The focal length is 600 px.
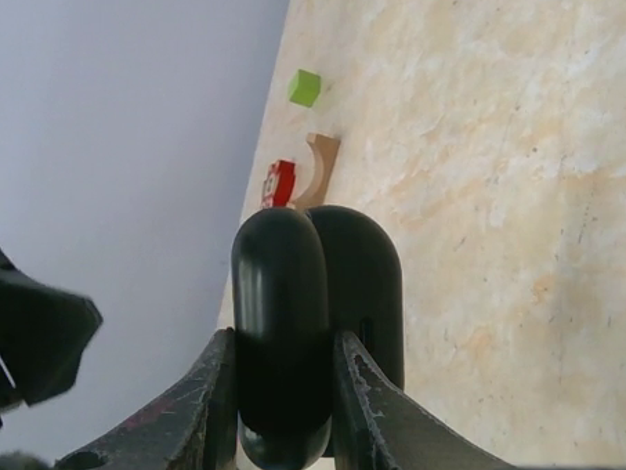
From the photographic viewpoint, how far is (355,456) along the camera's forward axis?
0.094 meters

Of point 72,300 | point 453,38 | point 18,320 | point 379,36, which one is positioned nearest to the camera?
point 72,300

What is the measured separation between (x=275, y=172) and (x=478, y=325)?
0.383 meters

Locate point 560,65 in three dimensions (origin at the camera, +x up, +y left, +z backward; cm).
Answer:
(8.3, -12.1, -29.7)

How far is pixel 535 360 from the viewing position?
0.263m

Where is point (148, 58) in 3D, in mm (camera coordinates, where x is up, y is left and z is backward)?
(243, 228, -834)

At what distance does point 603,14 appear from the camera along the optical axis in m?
0.279

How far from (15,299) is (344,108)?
367 mm

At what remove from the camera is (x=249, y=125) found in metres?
0.884

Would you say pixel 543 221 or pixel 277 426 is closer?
pixel 277 426

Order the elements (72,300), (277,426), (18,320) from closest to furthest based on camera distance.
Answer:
(277,426), (72,300), (18,320)

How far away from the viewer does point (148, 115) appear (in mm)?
833

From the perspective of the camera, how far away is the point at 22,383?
0.272 meters

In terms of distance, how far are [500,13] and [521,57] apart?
0.150ft

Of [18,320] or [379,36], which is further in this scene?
[379,36]

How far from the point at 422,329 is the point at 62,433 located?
2.057ft

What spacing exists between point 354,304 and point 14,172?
2.450 feet

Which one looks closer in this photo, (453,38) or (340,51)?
(453,38)

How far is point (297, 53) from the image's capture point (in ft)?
2.473

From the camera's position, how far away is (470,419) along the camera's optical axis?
29.2 centimetres

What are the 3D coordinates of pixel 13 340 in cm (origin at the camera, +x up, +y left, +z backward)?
(-4.8, 13.7, -26.9)

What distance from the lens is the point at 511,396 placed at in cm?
27.1

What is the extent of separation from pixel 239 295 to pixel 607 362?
16.3 centimetres
